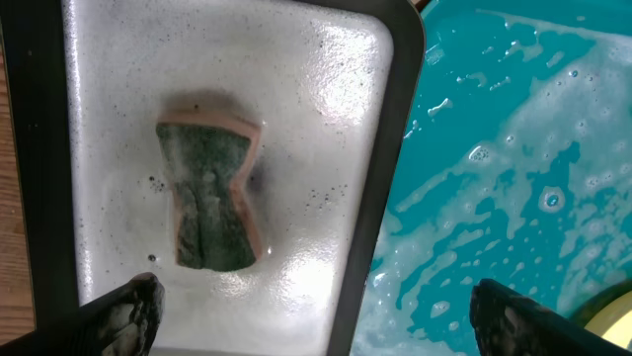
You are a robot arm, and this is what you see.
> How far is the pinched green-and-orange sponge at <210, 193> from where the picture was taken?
About 17.7 centimetres.
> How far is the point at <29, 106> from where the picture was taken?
About 15.2 centimetres.
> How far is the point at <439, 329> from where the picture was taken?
About 25.2 centimetres.
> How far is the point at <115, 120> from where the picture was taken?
About 18.2 centimetres.
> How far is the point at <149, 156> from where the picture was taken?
About 18.9 centimetres.
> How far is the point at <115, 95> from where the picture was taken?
About 17.8 centimetres.
